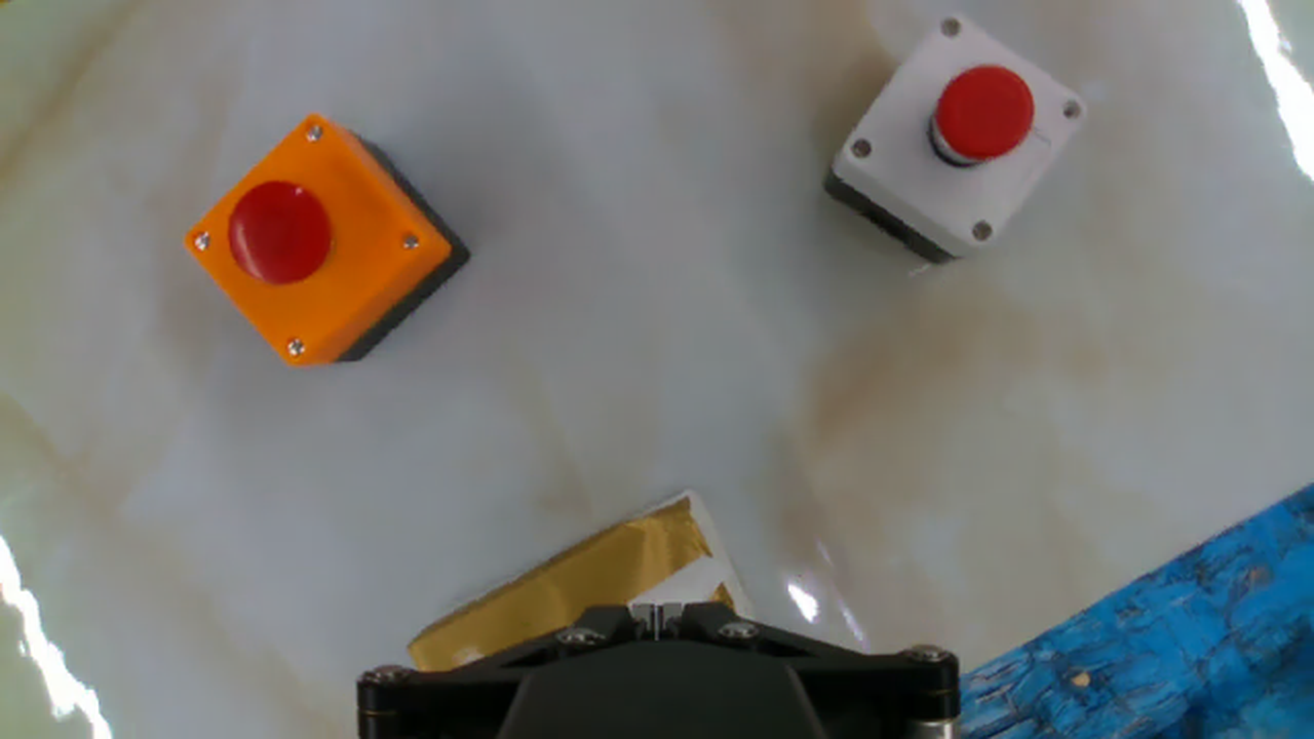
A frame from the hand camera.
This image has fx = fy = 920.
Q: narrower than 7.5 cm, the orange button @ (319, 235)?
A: yes
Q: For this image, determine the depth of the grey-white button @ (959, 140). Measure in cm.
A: It's about 34.2 cm away.
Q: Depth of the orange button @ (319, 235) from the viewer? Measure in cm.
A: 36.3 cm or so.
